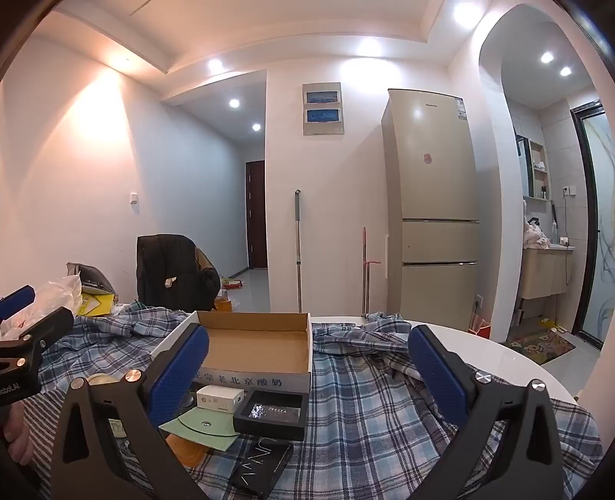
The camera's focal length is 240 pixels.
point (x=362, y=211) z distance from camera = 1.71 metres
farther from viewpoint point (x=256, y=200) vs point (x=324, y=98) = Point (x=256, y=200)
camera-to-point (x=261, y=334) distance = 0.44 metres
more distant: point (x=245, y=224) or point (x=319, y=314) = Point (x=245, y=224)
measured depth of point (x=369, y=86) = 1.55 metres
